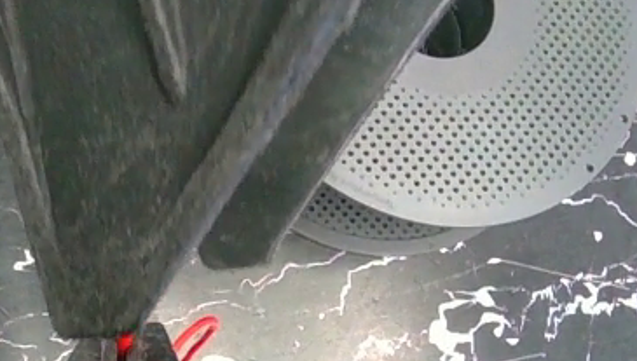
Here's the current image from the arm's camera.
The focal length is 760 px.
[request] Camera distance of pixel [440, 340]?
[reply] 37.1 cm
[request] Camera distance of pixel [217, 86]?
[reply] 8.8 cm
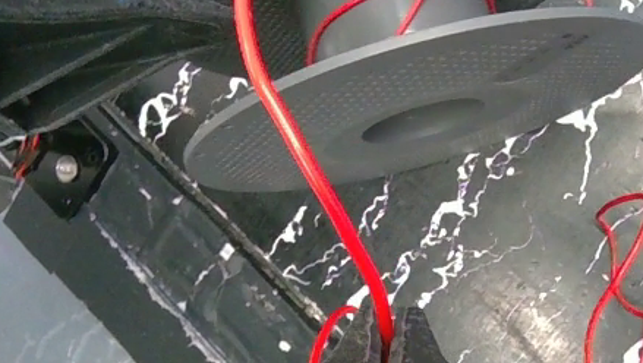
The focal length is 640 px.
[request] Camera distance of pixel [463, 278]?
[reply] 36.4 cm
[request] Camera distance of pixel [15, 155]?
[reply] 53.2 cm
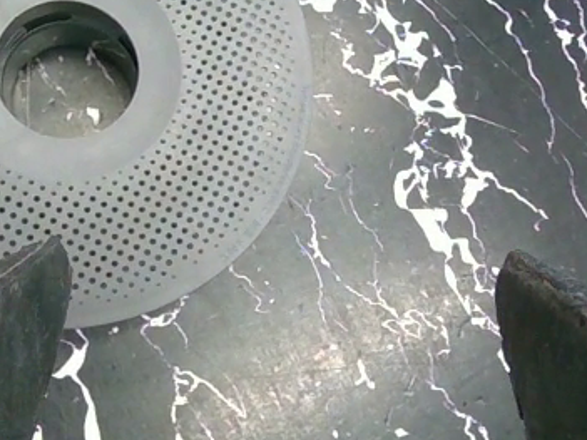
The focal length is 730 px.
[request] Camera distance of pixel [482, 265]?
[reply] 39.0 cm
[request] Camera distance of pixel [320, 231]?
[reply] 36.8 cm
